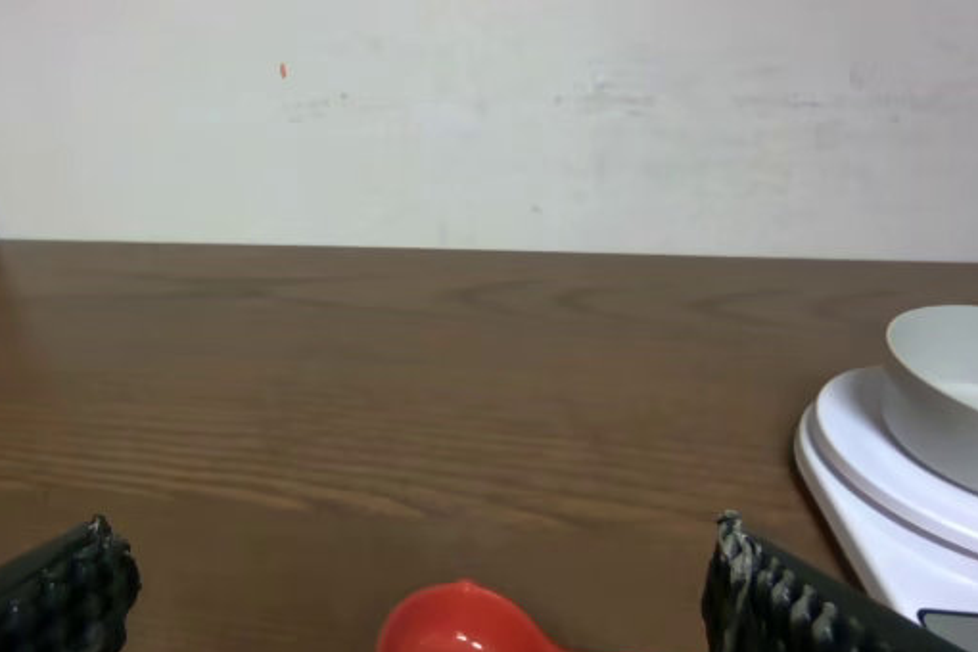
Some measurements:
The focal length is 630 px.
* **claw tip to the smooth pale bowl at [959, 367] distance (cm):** 37
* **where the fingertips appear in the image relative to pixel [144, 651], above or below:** above
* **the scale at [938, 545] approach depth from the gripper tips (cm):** 13
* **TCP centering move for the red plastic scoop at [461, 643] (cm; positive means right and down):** (1, 14)
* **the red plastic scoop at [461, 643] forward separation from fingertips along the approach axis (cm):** 10
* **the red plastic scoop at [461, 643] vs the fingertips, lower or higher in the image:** lower
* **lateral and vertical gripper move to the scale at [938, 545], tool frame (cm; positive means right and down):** (22, 12)
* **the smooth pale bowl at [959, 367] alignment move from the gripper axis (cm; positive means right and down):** (28, 8)
